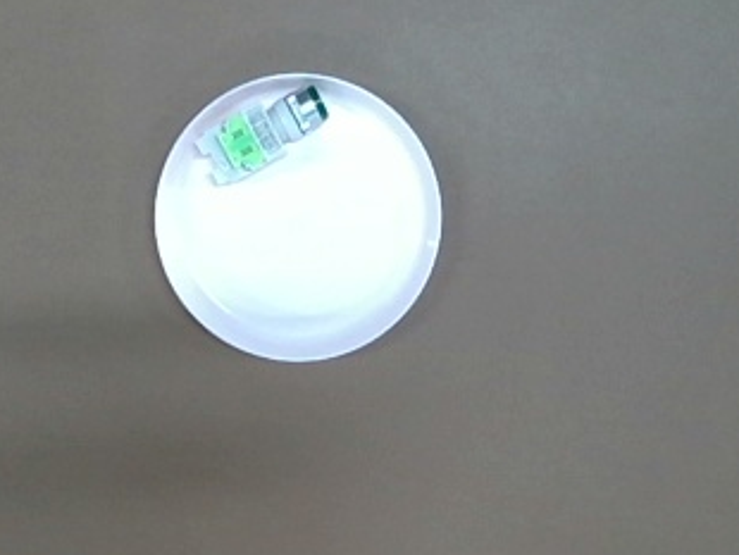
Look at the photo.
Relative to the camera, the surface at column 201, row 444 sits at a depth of 62.8 cm.
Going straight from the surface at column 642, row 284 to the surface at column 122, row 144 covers 35.6 cm.
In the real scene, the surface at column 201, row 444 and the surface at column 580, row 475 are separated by 26.2 cm, point to point.
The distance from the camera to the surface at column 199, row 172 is 60.1 cm.
